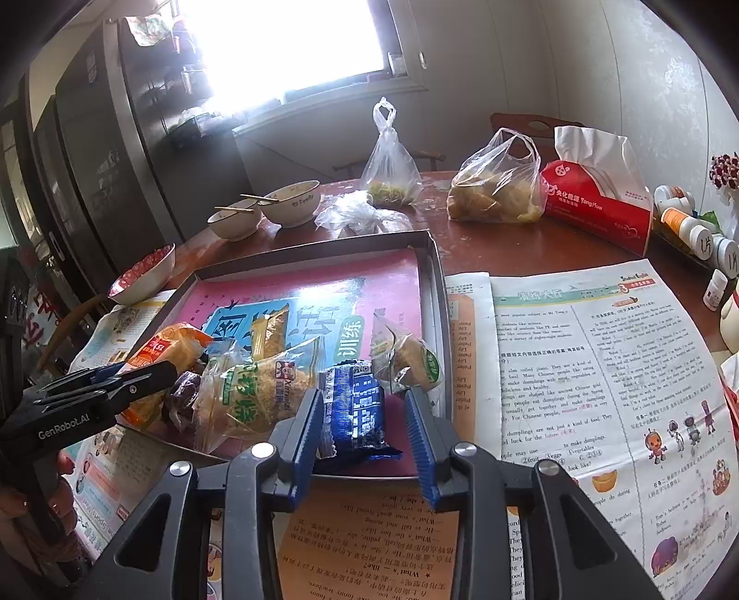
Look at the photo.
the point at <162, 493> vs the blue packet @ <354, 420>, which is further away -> The blue packet @ <354, 420>.
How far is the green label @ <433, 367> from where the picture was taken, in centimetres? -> 14.7cm.
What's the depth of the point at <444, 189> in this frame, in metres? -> 0.478m.
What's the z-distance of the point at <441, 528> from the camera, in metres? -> 0.116m.
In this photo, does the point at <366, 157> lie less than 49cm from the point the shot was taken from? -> No.
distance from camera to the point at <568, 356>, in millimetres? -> 173mm.
